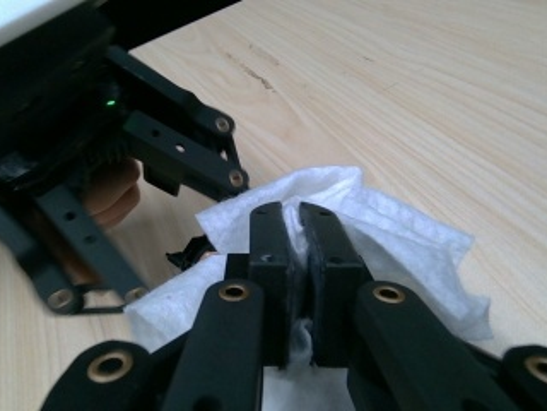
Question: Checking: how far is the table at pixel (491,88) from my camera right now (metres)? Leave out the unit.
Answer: 0.261

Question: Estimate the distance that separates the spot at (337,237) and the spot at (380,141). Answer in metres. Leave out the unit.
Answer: 0.178

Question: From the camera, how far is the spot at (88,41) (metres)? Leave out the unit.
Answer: 0.091

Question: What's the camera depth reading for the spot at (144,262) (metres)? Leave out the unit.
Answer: 0.215

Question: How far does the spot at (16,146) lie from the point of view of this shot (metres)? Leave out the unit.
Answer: 0.108

